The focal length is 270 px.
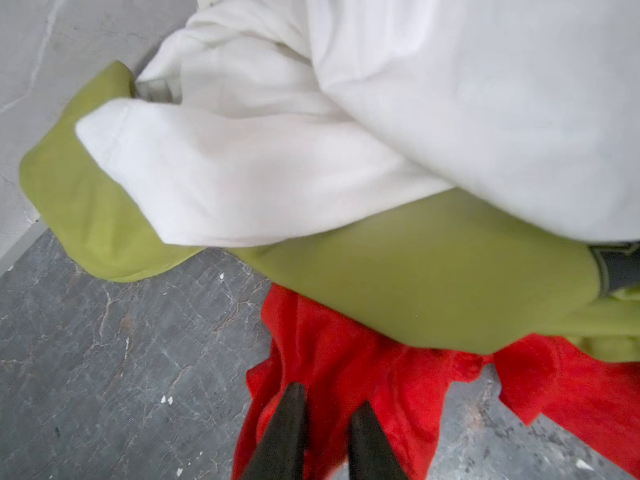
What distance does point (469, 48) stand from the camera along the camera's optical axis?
0.281ft

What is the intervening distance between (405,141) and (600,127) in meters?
0.05

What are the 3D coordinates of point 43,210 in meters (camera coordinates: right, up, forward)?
(-0.173, 0.017, 0.174)

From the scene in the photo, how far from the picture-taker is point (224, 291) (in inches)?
8.67

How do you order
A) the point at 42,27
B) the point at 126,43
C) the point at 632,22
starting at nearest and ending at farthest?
1. the point at 632,22
2. the point at 42,27
3. the point at 126,43

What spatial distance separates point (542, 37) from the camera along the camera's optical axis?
7.9 cm

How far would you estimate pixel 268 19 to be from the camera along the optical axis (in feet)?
0.42

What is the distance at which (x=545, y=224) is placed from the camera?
0.271 feet

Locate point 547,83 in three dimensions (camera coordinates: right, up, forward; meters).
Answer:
(0.069, 0.044, 0.080)

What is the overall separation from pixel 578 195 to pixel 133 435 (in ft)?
1.08

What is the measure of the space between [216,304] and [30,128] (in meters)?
0.22

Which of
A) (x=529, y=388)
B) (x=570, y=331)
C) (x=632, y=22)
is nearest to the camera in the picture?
(x=632, y=22)

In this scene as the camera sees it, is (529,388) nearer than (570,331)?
No

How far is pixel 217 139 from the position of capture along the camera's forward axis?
10.3 centimetres

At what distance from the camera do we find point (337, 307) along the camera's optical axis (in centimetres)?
10.5

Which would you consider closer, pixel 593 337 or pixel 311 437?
pixel 311 437

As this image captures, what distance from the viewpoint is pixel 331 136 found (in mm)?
101

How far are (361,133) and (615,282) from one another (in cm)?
9.1

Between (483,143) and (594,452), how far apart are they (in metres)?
0.18

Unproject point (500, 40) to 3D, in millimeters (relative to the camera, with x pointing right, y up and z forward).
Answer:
(56, 58, 83)

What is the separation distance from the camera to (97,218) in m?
0.16

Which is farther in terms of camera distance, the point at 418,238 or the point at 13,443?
the point at 13,443

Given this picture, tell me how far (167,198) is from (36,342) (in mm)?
302
